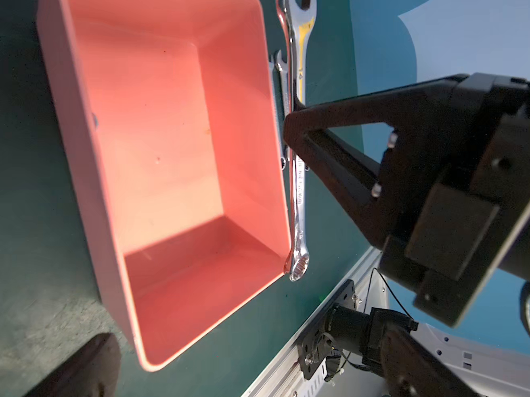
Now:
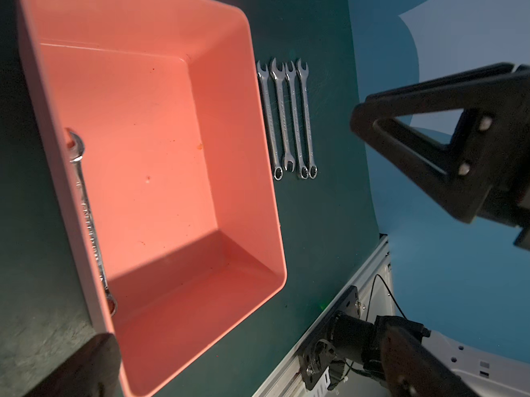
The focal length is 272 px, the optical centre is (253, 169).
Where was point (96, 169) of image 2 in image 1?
[110, 146]
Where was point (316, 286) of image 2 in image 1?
[314, 278]
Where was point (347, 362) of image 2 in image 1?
[343, 353]
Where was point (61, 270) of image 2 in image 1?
[72, 245]
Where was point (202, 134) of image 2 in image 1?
[210, 120]
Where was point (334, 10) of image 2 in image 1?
[336, 7]
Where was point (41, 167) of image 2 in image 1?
[55, 141]
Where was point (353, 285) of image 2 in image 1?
[350, 279]
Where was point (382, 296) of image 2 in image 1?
[377, 291]
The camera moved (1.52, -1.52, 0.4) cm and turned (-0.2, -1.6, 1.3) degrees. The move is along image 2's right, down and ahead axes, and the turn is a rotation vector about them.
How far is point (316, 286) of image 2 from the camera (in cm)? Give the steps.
In image 1: (314, 278)
Lens distortion: small, but non-square pixels can throw off triangulation
Depth: about 44.7 cm
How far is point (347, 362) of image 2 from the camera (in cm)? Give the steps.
In image 1: (343, 353)
Lens distortion: small, but non-square pixels can throw off triangulation
Depth: about 50.5 cm
